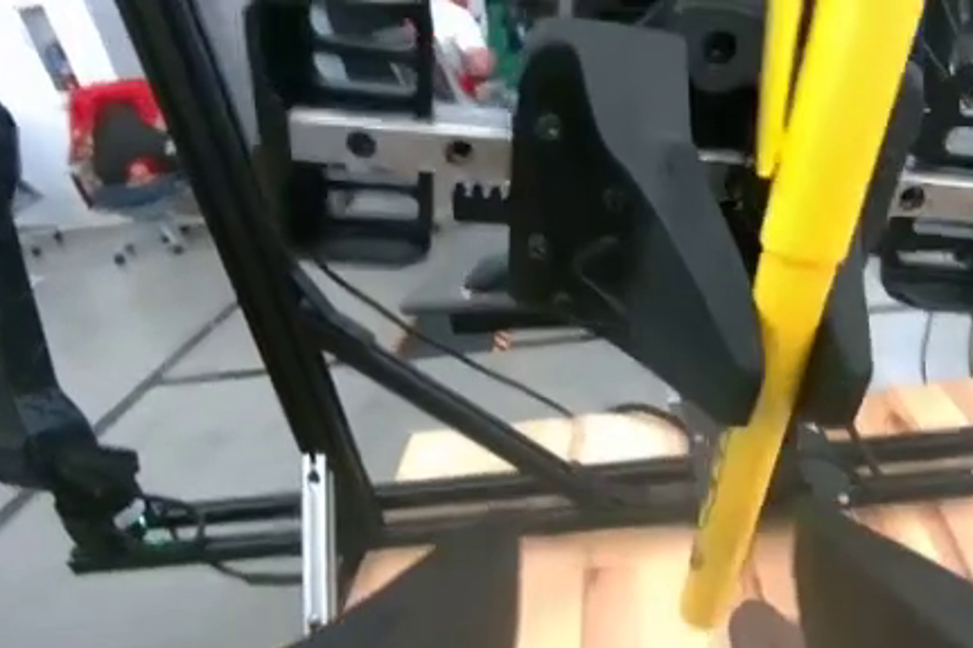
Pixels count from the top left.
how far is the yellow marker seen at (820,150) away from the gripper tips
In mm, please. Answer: 57 mm
